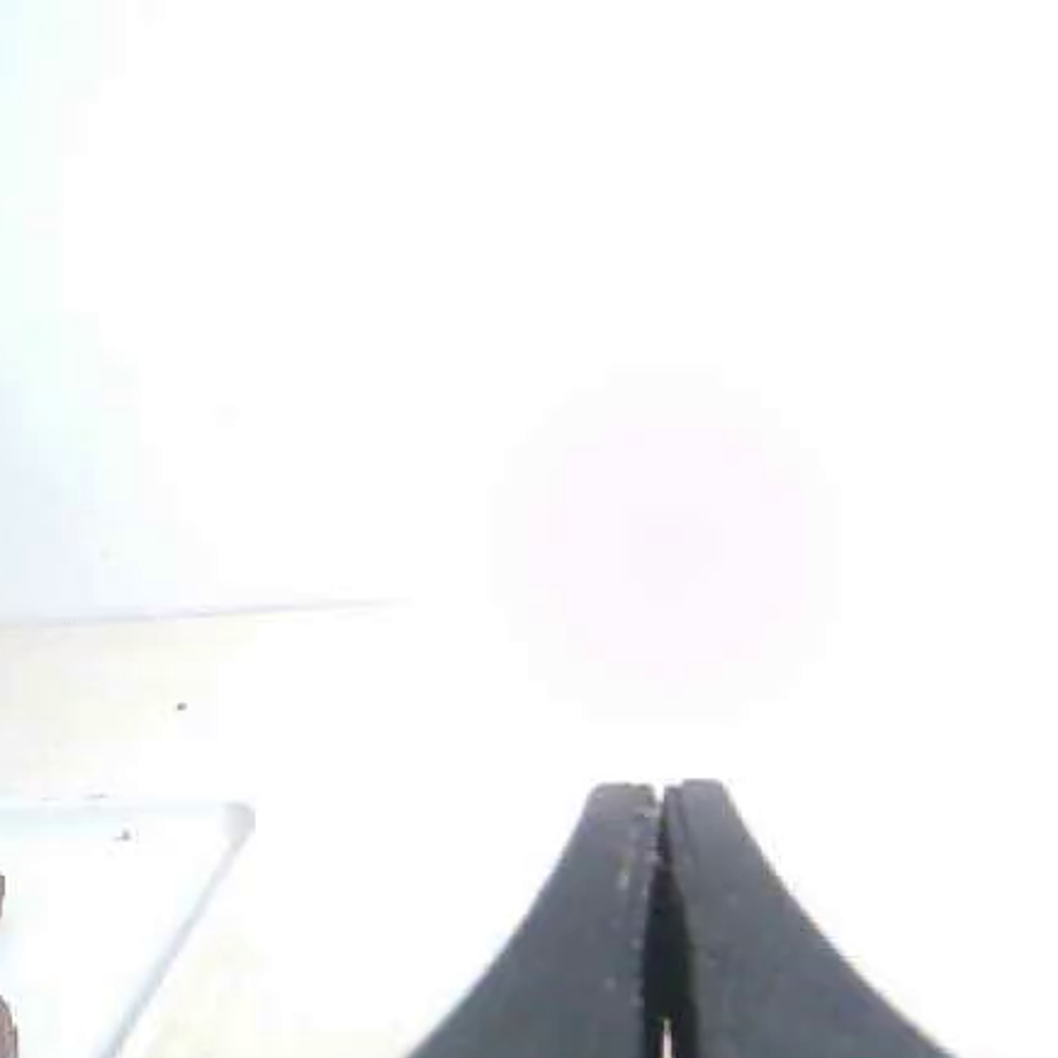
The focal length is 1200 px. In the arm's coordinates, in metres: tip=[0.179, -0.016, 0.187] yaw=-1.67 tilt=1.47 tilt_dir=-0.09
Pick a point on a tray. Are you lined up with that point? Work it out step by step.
Tray: pixel (137, 940)
Spot straight below the gripper: below the picture
Gap right in the picture ~ -0.199 m
Gap up in the picture ~ 0.244 m
Picture right, in the arm's axes = (cos(yaw), sin(yaw)) = (cos(-1.67), sin(-1.67)) = (-0.099, -0.995)
Picture up, in the arm's axes = (-sin(yaw), cos(yaw)) = (0.995, -0.099)
Move = gap right * picture right + gap up * picture up = -0.199 * (-0.099, -0.995) + 0.244 * (0.995, -0.099) = (0.262, 0.174) m
Target = tip + move = (0.179, -0.016) + (0.262, 0.174) = (0.441, 0.158) m
Distance to move = sqrt(0.262**2 + 0.174**2) = 0.315 m
Lined up (within 0.02 m)? 0.315 >= 0.02, so no
